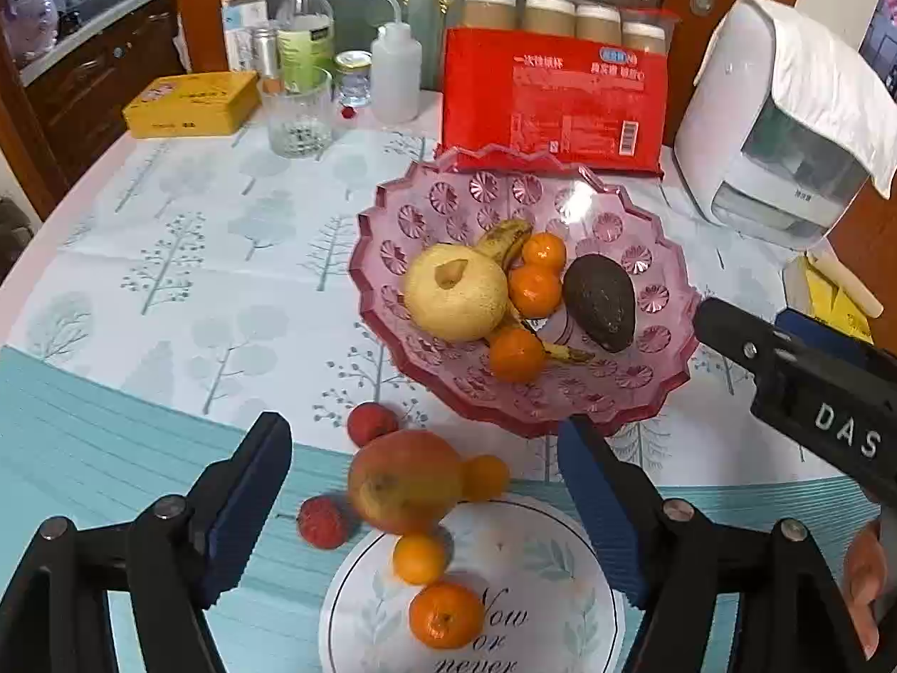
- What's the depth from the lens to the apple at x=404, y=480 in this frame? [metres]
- Approximately 0.222 metres.
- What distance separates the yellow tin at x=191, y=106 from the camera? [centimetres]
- It's roughly 46.7 centimetres from the lens.
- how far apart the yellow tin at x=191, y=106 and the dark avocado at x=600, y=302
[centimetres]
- roughly 52.4 centimetres
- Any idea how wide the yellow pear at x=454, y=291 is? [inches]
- Close to 2.7 inches.
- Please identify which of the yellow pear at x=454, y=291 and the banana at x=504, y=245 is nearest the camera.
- The yellow pear is in front.
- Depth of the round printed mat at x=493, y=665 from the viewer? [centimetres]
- 20.9 centimetres from the camera.
